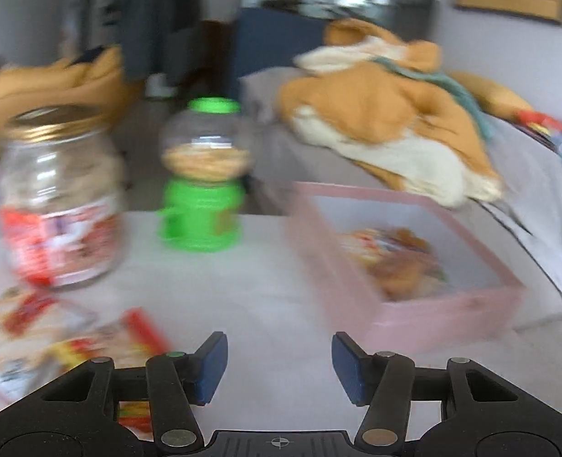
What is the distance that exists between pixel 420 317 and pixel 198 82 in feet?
8.875

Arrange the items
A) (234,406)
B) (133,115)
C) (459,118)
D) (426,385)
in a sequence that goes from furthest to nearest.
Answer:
(133,115), (459,118), (234,406), (426,385)

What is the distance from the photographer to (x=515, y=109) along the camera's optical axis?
0.956 metres

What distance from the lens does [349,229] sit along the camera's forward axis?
41.8 cm

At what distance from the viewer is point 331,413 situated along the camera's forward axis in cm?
20.9

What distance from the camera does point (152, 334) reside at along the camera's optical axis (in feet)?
0.700

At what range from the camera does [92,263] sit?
26.0cm

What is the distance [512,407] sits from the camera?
0.191 ft

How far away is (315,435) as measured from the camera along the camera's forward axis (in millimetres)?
58

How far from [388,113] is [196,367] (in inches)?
38.00

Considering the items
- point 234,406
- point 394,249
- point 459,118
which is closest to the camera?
point 234,406

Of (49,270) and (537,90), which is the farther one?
(537,90)

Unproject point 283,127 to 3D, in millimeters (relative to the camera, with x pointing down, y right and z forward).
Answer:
(-366, 10, 1206)

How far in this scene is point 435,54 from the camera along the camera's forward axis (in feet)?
3.577

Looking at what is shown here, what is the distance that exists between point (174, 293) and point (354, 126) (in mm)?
814

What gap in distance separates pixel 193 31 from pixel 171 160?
115.3 cm

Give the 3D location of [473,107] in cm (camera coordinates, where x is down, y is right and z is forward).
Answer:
(-42.1, 64.4, 96.8)

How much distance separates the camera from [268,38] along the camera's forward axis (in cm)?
132.0

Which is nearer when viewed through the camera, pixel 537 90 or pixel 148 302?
pixel 148 302

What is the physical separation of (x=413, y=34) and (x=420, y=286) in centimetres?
177.2

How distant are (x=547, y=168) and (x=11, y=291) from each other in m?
1.197

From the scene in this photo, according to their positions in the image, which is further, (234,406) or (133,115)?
(133,115)

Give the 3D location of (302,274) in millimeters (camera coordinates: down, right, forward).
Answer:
(46, 22, 342)
